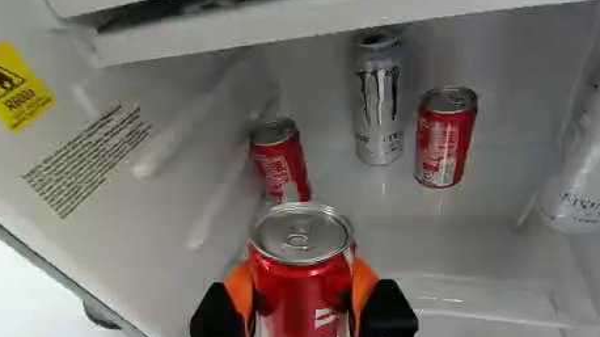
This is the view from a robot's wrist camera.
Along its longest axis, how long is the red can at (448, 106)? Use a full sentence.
The physical length of the red can at (448, 106) comes to roughly 11.3 cm.

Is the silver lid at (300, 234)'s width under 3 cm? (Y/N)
N

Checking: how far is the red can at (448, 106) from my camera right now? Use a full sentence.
From the viewpoint of this photo, the red can at (448, 106) is 32.6 cm away.

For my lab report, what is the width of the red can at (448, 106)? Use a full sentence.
The estimated width of the red can at (448, 106) is 5.4 cm.

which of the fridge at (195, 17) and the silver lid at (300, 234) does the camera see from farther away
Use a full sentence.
Ranking the fridge at (195, 17) and the silver lid at (300, 234) by depth, the farther comes out as the silver lid.

